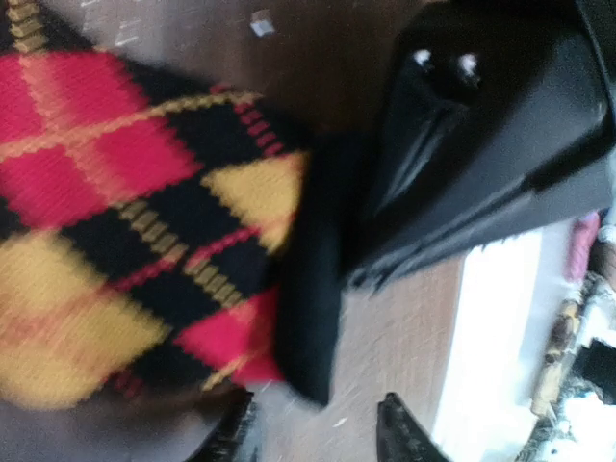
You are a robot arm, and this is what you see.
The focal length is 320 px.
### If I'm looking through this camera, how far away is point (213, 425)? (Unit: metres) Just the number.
0.09

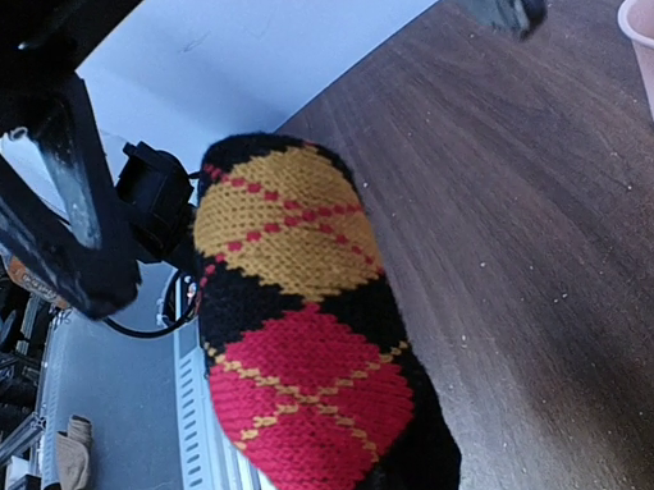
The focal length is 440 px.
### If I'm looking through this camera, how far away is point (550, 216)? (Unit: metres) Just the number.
0.25

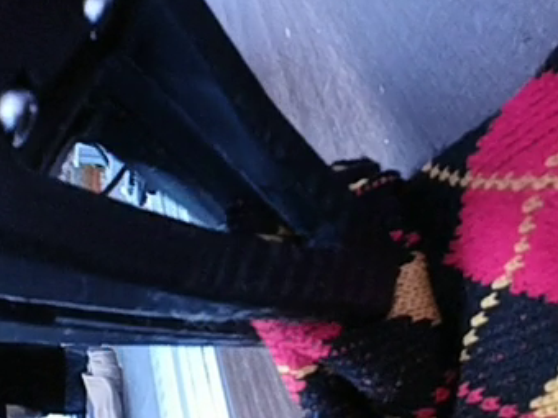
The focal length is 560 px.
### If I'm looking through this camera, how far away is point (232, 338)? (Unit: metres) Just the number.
0.09

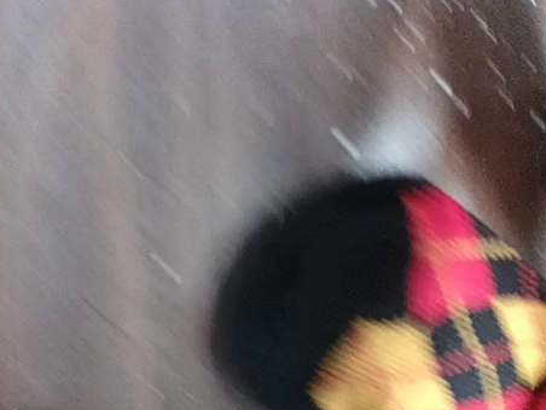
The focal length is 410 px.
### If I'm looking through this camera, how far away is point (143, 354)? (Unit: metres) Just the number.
0.10

